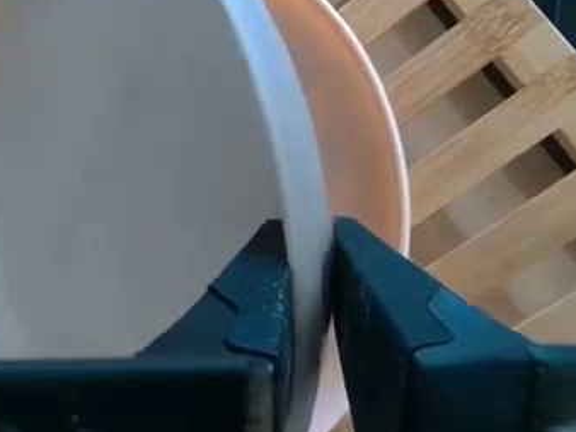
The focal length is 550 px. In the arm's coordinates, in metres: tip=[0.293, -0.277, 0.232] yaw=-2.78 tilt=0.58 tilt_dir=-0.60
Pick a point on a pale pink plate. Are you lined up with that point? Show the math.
Pale pink plate: pixel (374, 166)
Going straight down, the gripper lands at: (417, 220)
Gap right in the picture ≈ 0.004 m
Gap up in the picture ≈ 0.019 m
Picture right, in the arm's axes = (cos(yaw), sin(yaw)) = (cos(-2.78), sin(-2.78)) = (-0.935, -0.354)
Picture up, in the arm's axes = (-sin(yaw), cos(yaw)) = (0.354, -0.935)
Move = gap right × picture right + gap up × picture up = 0.004 × (-0.935, -0.354) + 0.019 × (0.354, -0.935) = (0.003, -0.019) m
Goal = tip + move = (0.293, -0.277) + (0.003, -0.019) = (0.296, -0.296) m
Distance to move = √(0.003² + (-0.019)²) = 0.019 m
Lined up (within 0.02 m)? 0.019 < 0.02, so yes
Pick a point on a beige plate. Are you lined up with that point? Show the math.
Beige plate: pixel (96, 134)
Going straight down, the gripper lands at: (417, 220)
Gap right in the picture ≈ -0.070 m
Gap up in the picture ≈ 0.027 m
Picture right, in the arm's axes = (cos(yaw), sin(yaw)) = (cos(-2.78), sin(-2.78)) = (-0.935, -0.354)
Picture up, in the arm's axes = (-sin(yaw), cos(yaw)) = (0.354, -0.935)
Move = gap right × picture right + gap up × picture up = -0.070 × (-0.935, -0.354) + 0.027 × (0.354, -0.935) = (0.075, 0.000) m
Goal = tip + move = (0.293, -0.277) + (0.075, 0.000) = (0.368, -0.277) m
Distance to move = √(0.075² + 0.000²) = 0.075 m
Lined up (within 0.02 m)? 0.075 ≥ 0.02, so no
